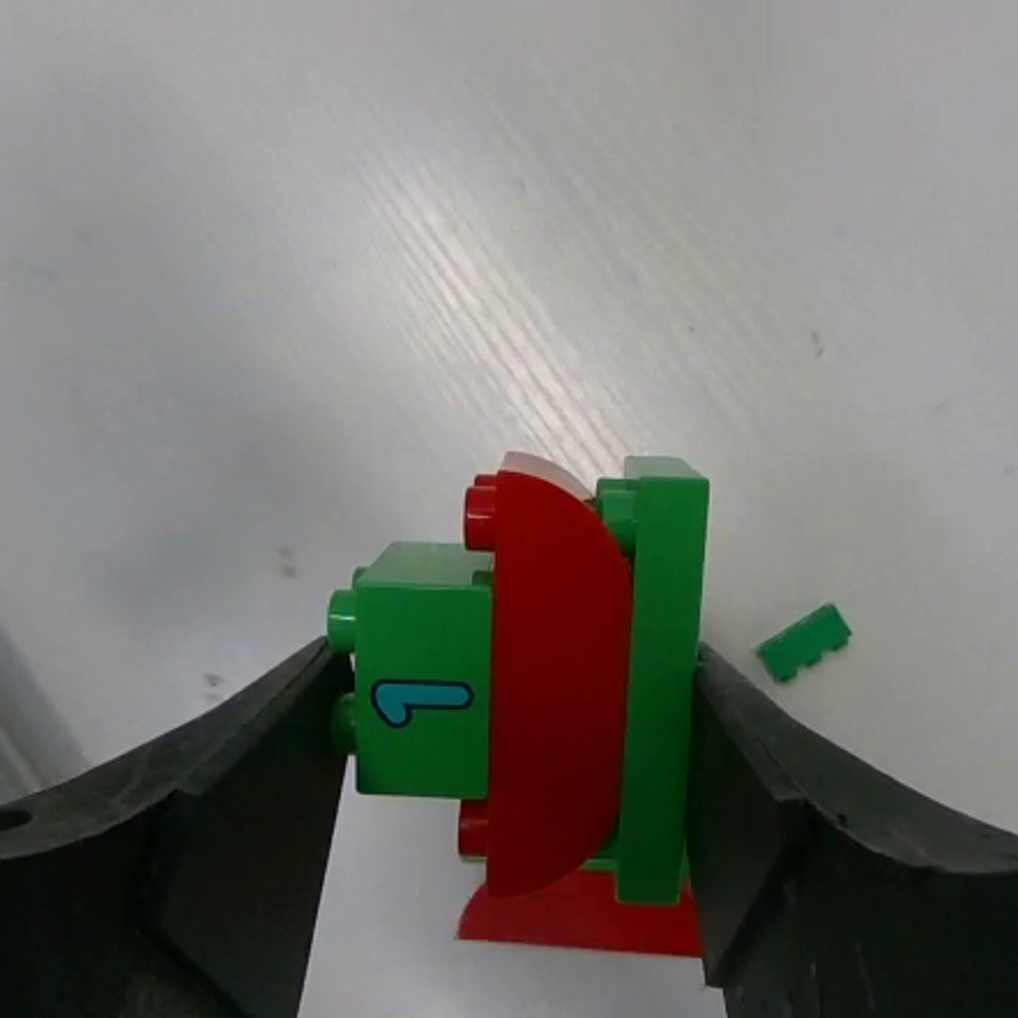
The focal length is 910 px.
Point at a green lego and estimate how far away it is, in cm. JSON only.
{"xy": [411, 616], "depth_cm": 12.3}
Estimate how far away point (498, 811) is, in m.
0.127
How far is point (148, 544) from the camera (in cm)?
26.2
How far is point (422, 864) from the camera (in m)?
0.251
